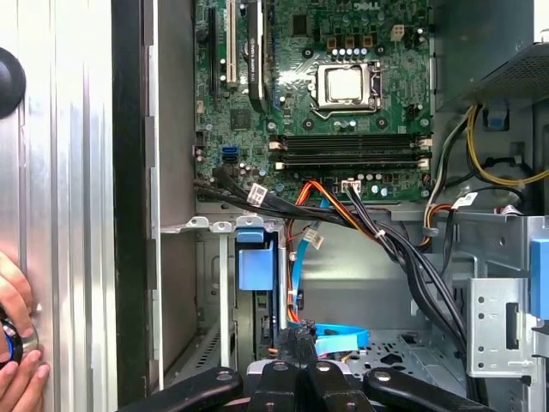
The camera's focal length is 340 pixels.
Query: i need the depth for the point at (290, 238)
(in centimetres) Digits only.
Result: 30.3
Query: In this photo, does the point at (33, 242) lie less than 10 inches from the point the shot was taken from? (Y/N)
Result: N
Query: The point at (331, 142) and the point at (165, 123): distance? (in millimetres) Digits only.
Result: 163
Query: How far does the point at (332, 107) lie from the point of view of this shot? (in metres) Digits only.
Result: 0.350
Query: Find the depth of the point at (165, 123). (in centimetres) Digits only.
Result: 28.2
